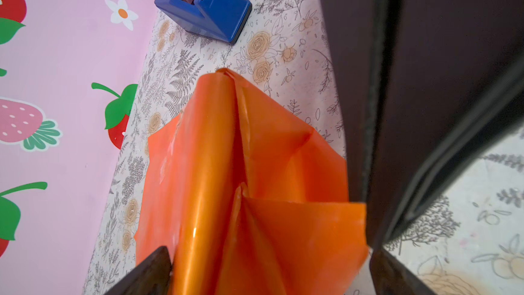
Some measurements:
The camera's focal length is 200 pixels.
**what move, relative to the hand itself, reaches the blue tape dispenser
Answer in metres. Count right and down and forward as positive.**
(-0.085, -0.113, +0.224)

